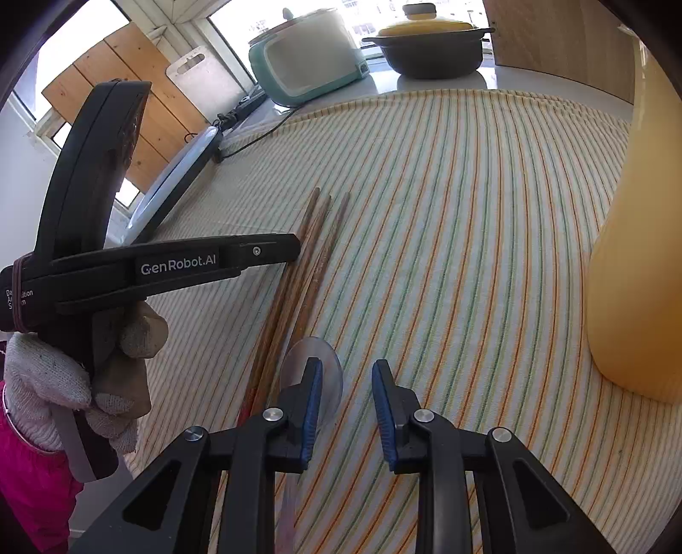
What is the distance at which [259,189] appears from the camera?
0.245m

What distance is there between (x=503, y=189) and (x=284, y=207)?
17.5 centimetres

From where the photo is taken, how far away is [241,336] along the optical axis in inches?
6.73

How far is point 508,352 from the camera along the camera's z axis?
0.106 m

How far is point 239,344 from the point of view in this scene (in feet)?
0.552

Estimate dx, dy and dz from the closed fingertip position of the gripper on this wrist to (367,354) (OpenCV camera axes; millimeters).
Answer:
(12, -6, 5)

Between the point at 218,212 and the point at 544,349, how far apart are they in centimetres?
31.2

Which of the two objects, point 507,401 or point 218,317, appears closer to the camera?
point 507,401

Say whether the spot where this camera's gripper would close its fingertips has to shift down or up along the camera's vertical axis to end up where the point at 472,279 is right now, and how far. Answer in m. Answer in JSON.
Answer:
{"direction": "up", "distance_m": 0.045}

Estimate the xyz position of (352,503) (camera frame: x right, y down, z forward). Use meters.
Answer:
(0.005, 0.103, 0.101)

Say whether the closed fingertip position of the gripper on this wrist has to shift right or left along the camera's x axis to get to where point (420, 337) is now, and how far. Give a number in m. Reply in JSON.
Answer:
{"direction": "right", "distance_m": 0.038}

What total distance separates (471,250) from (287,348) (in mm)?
121

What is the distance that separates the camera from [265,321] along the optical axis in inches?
6.60

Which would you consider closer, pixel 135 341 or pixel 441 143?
pixel 135 341

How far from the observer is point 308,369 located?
0.335ft

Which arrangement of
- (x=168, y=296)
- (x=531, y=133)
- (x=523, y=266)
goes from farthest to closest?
(x=168, y=296) > (x=531, y=133) > (x=523, y=266)

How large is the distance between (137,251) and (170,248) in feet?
0.044

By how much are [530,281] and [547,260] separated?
0.019 meters

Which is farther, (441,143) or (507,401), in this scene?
(441,143)

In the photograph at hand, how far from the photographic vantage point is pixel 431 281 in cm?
13.8

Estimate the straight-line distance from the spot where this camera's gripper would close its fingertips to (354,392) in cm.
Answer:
1.4

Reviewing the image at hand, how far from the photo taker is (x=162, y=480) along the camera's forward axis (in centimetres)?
4.4

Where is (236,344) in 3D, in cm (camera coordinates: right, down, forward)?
(-7.4, 3.4, 16.9)

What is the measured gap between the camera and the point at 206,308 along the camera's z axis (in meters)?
0.198

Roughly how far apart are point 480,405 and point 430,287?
67 millimetres

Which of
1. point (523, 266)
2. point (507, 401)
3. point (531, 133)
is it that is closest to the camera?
point (507, 401)

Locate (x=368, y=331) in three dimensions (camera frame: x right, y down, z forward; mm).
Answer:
(13, 19, 140)
